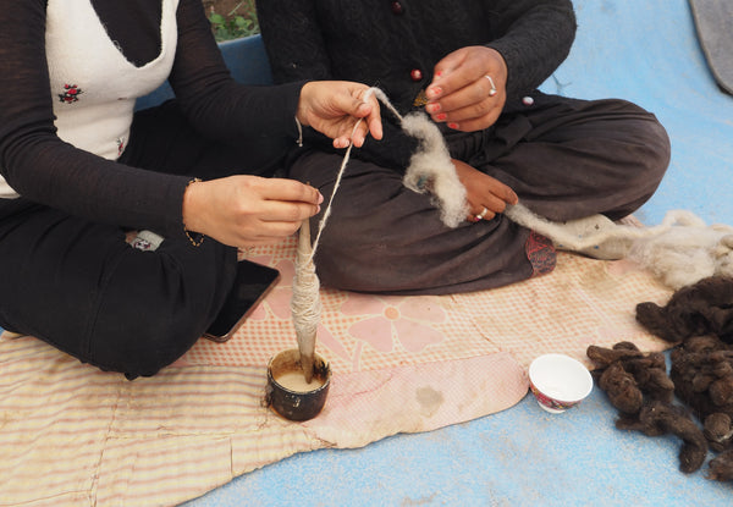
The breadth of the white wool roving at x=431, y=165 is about 0.070 meters.
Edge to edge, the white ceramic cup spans 0.074 meters.
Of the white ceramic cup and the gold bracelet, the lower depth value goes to the gold bracelet.
